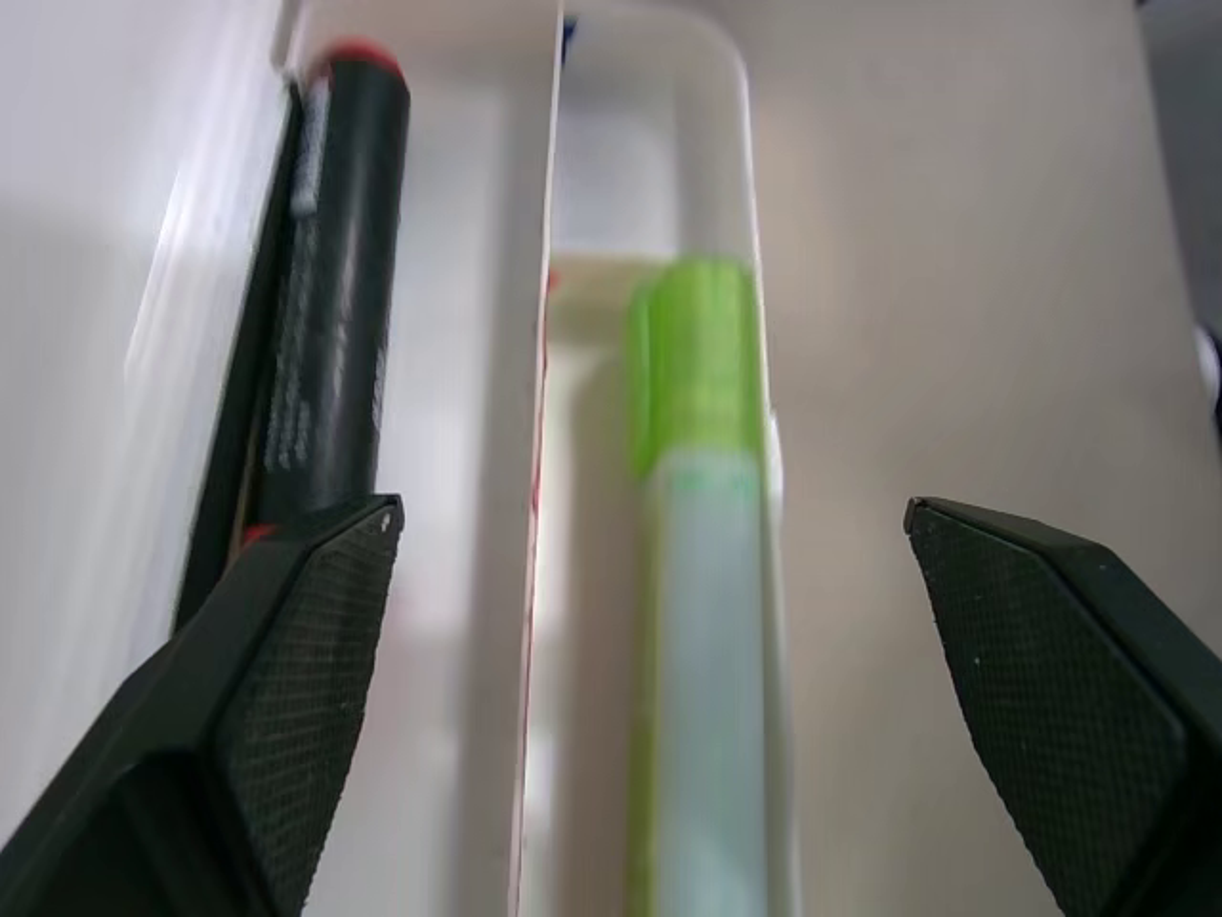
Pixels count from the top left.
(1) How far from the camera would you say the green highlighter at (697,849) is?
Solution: Its depth is about 111 mm.
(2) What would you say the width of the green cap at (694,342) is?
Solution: My estimate is 25 mm.
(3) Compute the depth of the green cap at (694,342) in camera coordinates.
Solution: Maybe 138 mm.
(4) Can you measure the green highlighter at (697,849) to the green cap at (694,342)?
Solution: It's about 84 mm.
